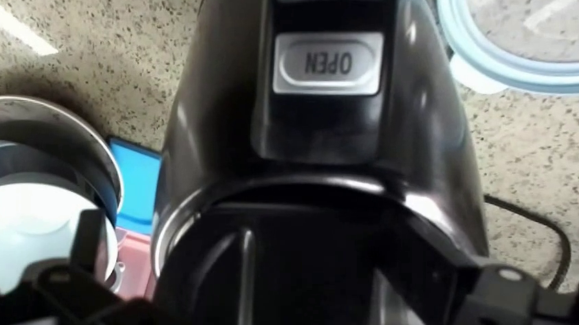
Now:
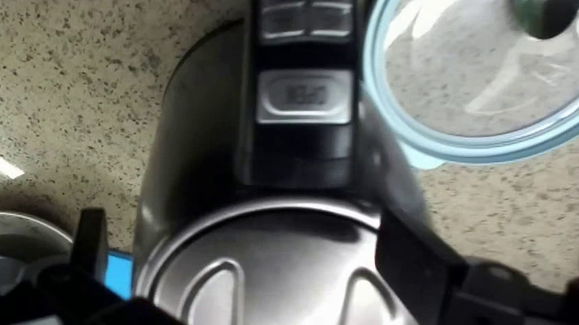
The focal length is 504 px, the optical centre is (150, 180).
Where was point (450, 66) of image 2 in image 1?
out of view
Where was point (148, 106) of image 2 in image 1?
out of view
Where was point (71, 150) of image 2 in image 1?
[98, 37]
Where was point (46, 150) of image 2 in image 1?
[70, 34]
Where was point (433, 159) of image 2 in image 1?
[495, 82]
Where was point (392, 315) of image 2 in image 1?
hidden
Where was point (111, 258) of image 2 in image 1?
[131, 152]
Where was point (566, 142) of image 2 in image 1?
out of view
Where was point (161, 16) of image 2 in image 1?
out of view
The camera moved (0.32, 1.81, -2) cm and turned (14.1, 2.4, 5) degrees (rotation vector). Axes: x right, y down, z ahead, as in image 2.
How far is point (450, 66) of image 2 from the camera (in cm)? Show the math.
Same point in image 1: out of view, so can't triangulate
Depth by eye ≈ 37.1 cm
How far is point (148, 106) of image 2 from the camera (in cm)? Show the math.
Same point in image 1: out of view, so can't triangulate
Depth by eye ≈ 41.9 cm
